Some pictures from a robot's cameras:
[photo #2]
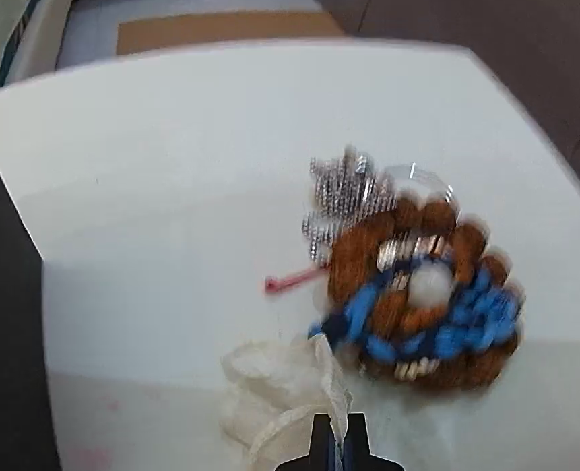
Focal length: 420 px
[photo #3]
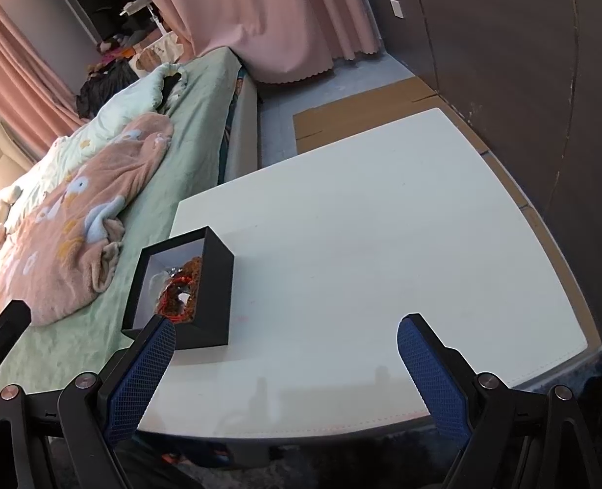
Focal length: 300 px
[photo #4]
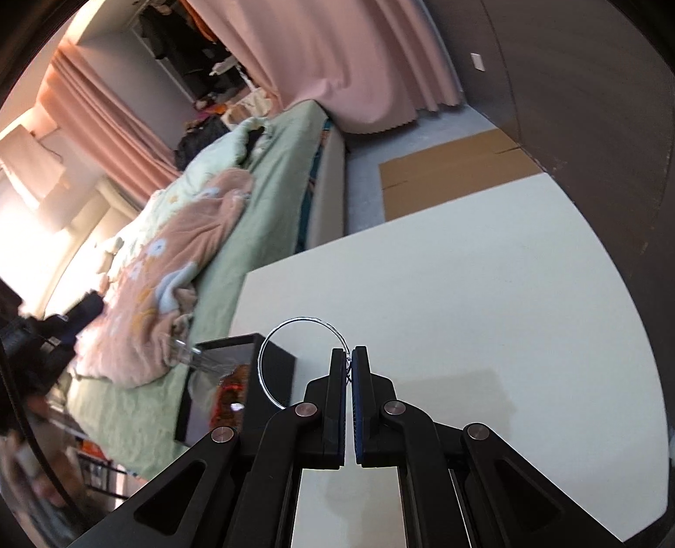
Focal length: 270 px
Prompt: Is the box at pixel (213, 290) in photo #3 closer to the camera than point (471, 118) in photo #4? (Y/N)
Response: Y

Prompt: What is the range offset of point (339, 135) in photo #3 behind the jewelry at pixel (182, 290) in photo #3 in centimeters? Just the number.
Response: 87.1

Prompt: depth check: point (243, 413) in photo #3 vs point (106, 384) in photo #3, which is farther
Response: point (243, 413) in photo #3

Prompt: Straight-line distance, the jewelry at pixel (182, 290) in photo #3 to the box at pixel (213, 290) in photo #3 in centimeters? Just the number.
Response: 5.5

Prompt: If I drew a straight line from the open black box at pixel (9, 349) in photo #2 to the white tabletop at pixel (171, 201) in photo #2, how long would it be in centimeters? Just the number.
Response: 9.9

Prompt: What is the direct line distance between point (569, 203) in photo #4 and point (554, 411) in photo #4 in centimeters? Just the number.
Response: 20.3

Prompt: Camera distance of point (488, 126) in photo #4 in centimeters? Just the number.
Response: 108.0

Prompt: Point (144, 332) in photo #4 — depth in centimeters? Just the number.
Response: 37.6

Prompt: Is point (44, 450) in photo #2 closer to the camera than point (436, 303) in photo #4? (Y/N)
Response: Y

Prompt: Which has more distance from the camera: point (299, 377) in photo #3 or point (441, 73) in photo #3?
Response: point (441, 73) in photo #3

